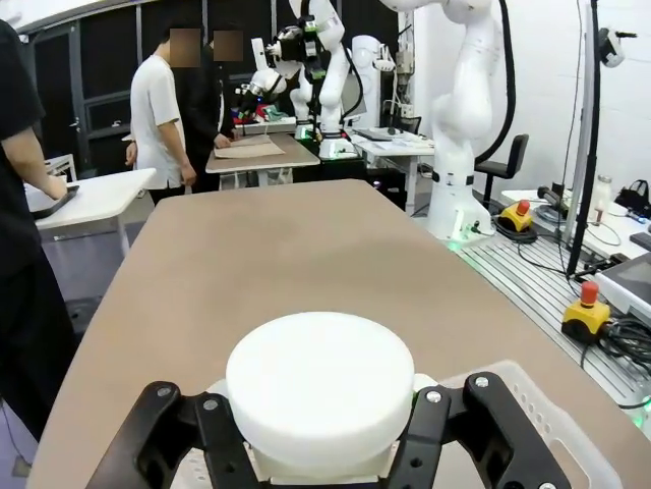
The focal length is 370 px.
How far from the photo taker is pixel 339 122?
1962 mm

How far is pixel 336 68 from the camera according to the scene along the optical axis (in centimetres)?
180.0

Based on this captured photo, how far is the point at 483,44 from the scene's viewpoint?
75.8 centimetres

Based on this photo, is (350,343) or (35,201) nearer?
(350,343)

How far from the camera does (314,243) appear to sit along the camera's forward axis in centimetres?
66.9

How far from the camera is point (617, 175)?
2.019 metres

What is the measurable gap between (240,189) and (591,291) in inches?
35.23

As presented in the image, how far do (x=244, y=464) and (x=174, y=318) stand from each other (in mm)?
421

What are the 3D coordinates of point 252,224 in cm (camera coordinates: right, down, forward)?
(-15.0, -5.6, 76.8)

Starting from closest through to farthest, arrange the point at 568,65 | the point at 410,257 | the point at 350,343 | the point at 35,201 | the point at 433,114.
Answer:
the point at 350,343 < the point at 410,257 < the point at 433,114 < the point at 35,201 < the point at 568,65

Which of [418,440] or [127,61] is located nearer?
[418,440]

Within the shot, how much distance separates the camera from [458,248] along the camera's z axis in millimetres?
937

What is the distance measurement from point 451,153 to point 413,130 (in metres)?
3.848

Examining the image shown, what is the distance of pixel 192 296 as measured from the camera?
50.9 centimetres

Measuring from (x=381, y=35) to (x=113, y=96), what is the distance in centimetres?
387.1

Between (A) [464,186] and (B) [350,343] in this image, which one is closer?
(B) [350,343]

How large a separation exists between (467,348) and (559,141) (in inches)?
117.34

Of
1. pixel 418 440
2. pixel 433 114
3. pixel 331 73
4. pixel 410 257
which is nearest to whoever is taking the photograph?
pixel 418 440

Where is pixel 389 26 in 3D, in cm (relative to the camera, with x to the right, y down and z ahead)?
(96.1, -328.2, 465.1)

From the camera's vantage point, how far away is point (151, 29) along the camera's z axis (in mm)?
3829

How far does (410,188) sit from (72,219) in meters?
1.834

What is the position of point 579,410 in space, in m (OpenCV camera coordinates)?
(0.262, 0.163, 0.287)

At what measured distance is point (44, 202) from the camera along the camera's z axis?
994mm
